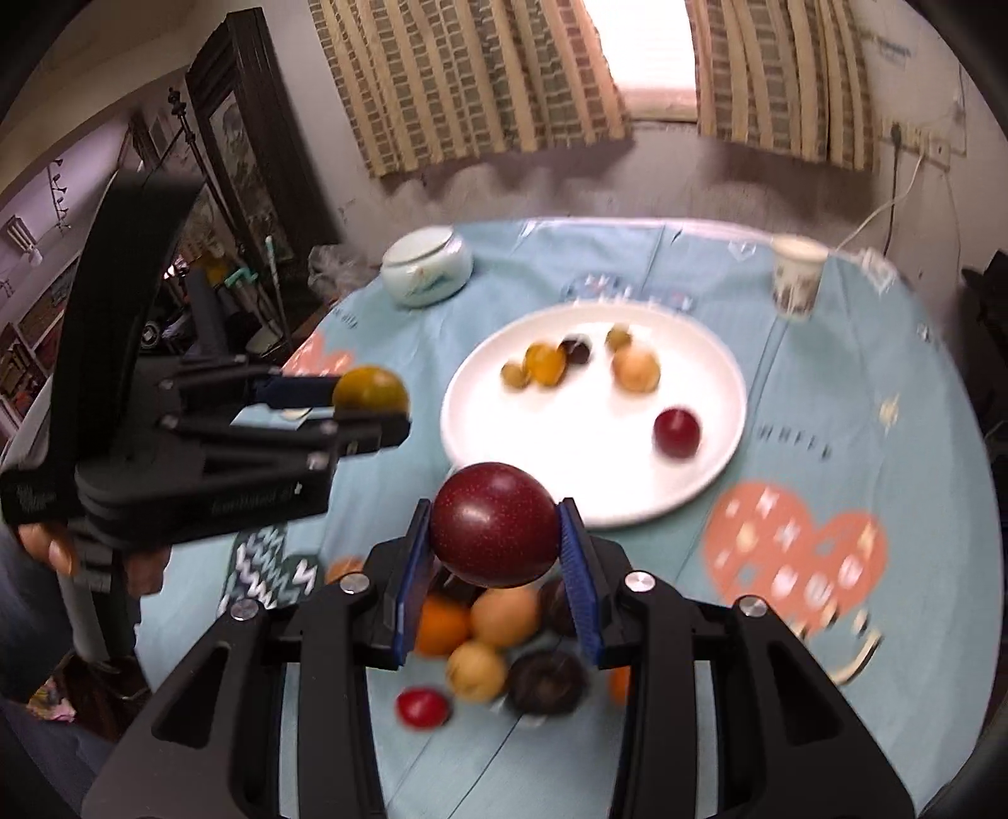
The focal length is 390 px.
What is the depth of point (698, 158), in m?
0.743
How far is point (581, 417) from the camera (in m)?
0.326
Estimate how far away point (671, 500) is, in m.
0.220
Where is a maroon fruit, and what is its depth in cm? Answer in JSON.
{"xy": [493, 533], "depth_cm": 9.5}
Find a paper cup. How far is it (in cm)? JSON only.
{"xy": [797, 277], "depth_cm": 30.1}
